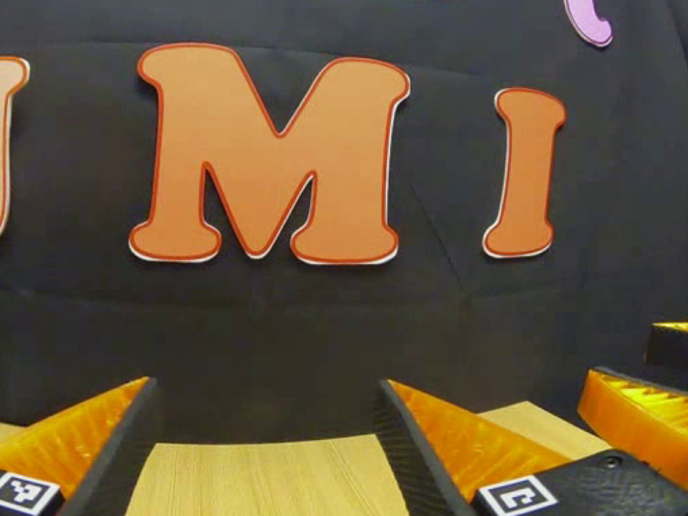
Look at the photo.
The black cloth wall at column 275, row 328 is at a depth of 0.608 meters.
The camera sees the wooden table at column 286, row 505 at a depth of 0.526 meters.
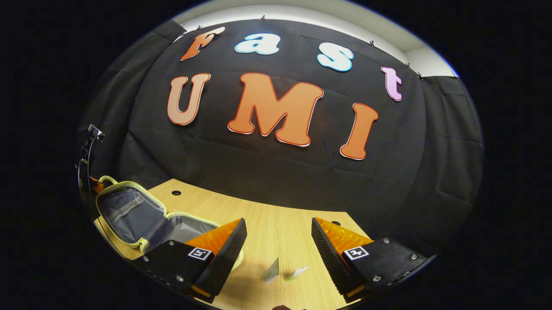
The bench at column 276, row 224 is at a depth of 0.567 meters.
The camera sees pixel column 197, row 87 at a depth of 0.477 meters.
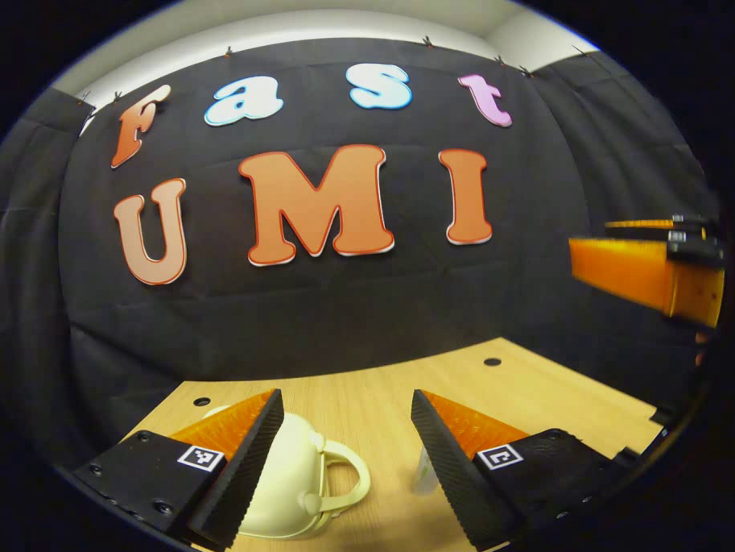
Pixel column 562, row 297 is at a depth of 0.611 meters.
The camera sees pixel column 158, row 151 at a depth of 0.410 meters.
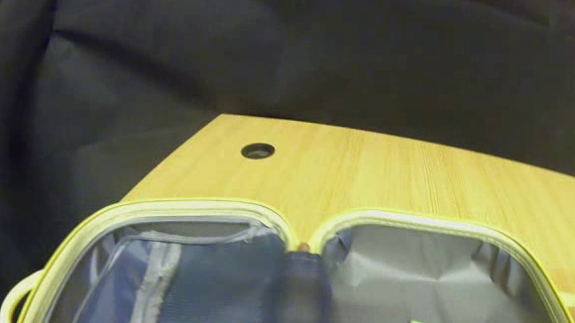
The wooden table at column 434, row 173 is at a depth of 0.482 meters.
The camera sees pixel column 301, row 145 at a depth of 0.567 meters.
